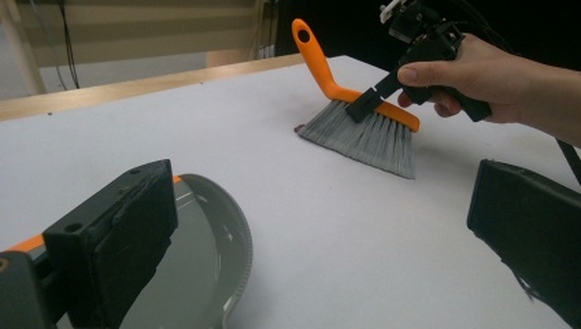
Question: Estimate, in the real 3D scene, the distance from point (380,51) to point (34,73).
[A] 96 cm
[B] 140 cm
Answer: B

Question: how far away is point (34,73) from the camera in this shot
[A] 28 cm
[B] 261 cm
[C] 59 cm
[D] 124 cm
Answer: D

Question: Depth reading at point (71,62)?
[A] 128 cm
[B] 231 cm
[C] 752 cm
[D] 416 cm
Answer: A

Question: Give me the depth of point (380,51).
[A] 102 cm
[B] 38 cm
[C] 62 cm
Answer: A

Question: what depth is point (196,26) at
[A] 21 cm
[B] 155 cm
[C] 41 cm
[D] 80 cm
Answer: B

Question: Of point (376,281) and point (95,17), which has the smaller depth?
[A] point (95,17)
[B] point (376,281)
Answer: B

Question: How far apart are point (71,62) and point (376,281) in real space, point to point?
[A] 273 cm
[B] 89 cm
[C] 51 cm
[D] 156 cm
Answer: D

Question: distance camera point (245,225)
[A] 40 cm
[B] 20 cm
[C] 28 cm
Answer: B

